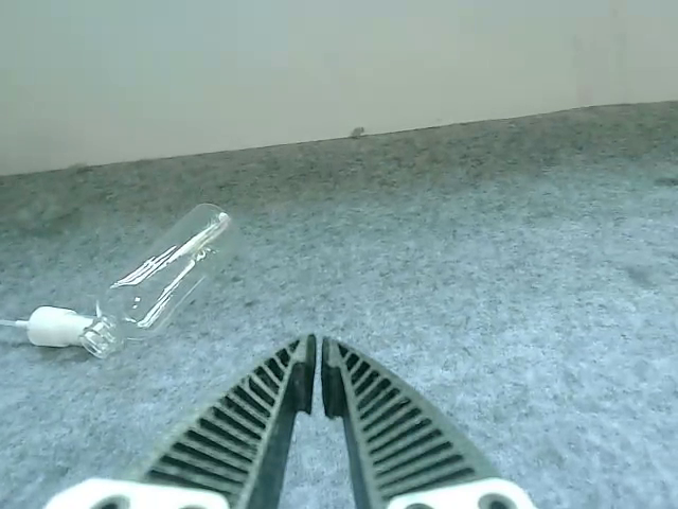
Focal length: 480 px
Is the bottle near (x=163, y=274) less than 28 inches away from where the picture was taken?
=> Yes.
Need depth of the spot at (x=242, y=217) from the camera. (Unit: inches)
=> 14.3 inches.
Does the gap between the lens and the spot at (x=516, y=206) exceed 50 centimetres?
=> No.
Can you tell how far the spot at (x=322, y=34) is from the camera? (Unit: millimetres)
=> 392 millimetres.
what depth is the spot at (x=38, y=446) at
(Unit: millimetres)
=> 231 millimetres.
